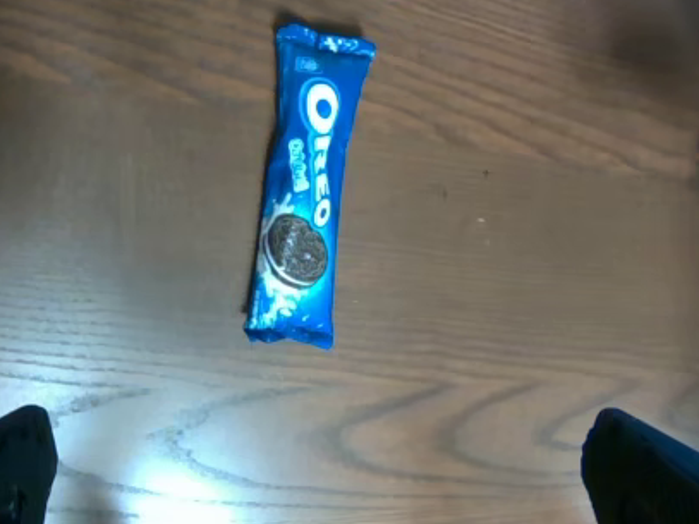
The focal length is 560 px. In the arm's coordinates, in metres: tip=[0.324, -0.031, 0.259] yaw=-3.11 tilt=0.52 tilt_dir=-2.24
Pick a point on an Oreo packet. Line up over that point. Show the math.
Oreo packet: pixel (323, 60)
Where the gripper would land: (164, 268)
Offset right in the picture ≈ 0.094 m
Offset up in the picture ≈ 0.128 m
Picture right, in the arm's axes = (cos(yaw), sin(yaw)) = (cos(-3.11), sin(-3.11)) = (-1.000, -0.032)
Picture up, in the arm's axes = (-sin(yaw), cos(yaw)) = (0.032, -1.000)
Move = offset right × picture right + offset up × picture up = 0.094 × (-1.000, -0.032) + 0.128 × (0.032, -1.000) = (-0.090, -0.131) m
Target = tip + move = (0.324, -0.031) + (-0.090, -0.131) = (0.234, -0.162) m
Length of the move = √((-0.090)² + (-0.131)²) = 0.159 m
Lined up before the move (within 0.02 m)? 0.159 ≥ 0.02, so no
